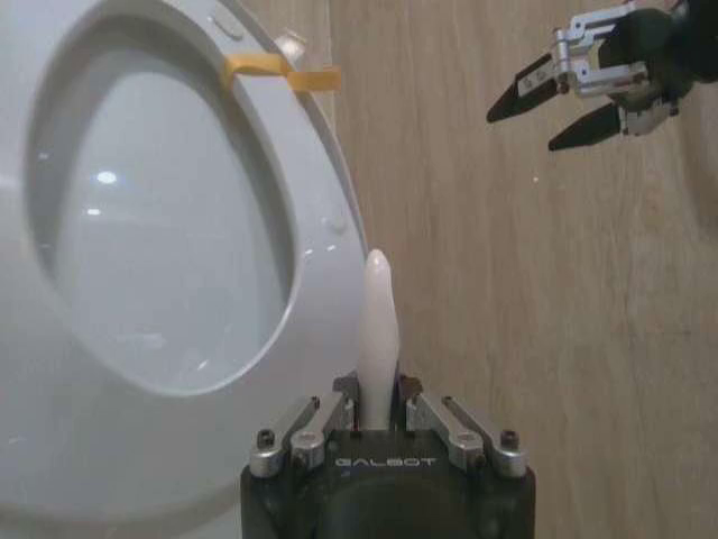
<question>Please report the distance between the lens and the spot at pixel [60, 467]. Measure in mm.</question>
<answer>I'd estimate 209 mm.</answer>
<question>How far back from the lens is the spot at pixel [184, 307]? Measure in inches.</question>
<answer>That's 13.0 in.</answer>
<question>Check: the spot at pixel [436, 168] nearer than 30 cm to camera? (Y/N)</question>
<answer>N</answer>
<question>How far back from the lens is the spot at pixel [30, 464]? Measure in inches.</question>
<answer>About 7.9 in.</answer>
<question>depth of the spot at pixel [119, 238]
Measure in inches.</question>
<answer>12.2 in from the camera.</answer>
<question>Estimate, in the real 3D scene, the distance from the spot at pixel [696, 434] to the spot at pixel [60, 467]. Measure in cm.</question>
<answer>Somewhere around 62.4 cm.</answer>
